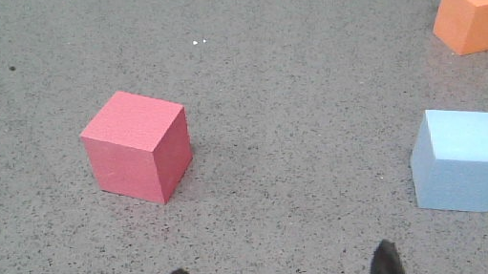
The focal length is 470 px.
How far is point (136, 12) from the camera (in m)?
0.62
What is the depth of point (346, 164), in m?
0.43
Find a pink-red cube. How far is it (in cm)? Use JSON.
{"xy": [135, 139], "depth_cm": 35.7}
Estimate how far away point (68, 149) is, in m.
0.44
